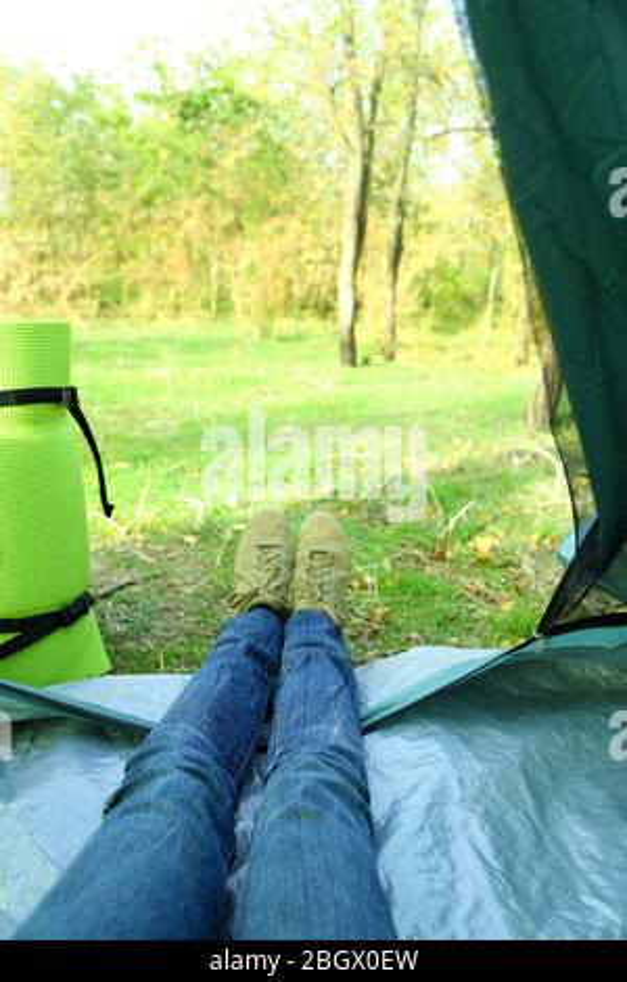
### How far does the camera sit from the blue jeans?
A) 235 cm B) 100 cm C) 153 cm
C)

### Work out whether the spot at column 617, row 107 or the yellow sneaker @ column 322, row 567 is the more distant one.
A) the yellow sneaker @ column 322, row 567 B) the spot at column 617, row 107
A)

### Looking at this photo, what's the depth of the spot at column 563, row 189?
A) 71 cm B) 156 cm
B)

### Measure the straight-line distance from the yellow sneaker @ column 322, row 567 to the blue jeans @ column 205, row 788.
A) 35 cm B) 59 cm
B)

### how far away is the spot at column 617, row 460 from the camera in this shot
A) 170 cm B) 266 cm C) 109 cm
A)

### Tell me the distance from the viewpoint to the spot at column 53, row 738.
A) 88 cm B) 179 cm
B)

